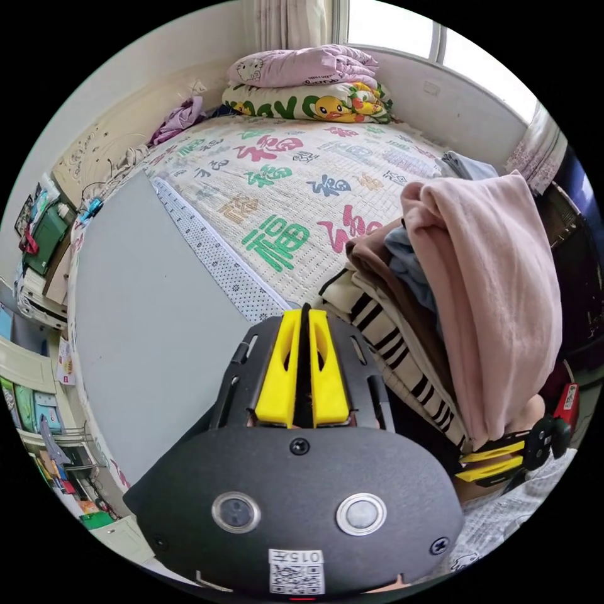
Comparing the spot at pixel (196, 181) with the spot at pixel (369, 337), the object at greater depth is the spot at pixel (196, 181).
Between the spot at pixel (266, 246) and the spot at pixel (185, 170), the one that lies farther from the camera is the spot at pixel (185, 170).
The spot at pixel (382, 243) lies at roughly 207 mm from the camera.
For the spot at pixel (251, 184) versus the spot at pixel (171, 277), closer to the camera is the spot at pixel (171, 277).
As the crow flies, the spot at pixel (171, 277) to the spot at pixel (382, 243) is 365 mm.
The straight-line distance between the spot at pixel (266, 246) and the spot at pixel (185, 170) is 558 mm.
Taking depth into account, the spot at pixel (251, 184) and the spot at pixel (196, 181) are 214 mm apart.
